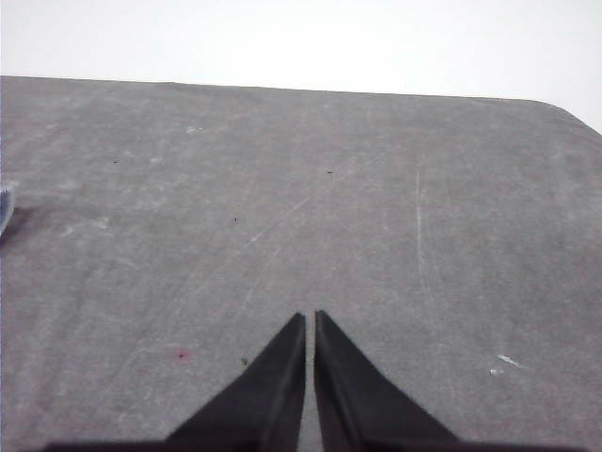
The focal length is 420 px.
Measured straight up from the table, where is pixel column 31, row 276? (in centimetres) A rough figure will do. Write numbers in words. Zero centimetres
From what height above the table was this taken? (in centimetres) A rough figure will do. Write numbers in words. Twenty centimetres
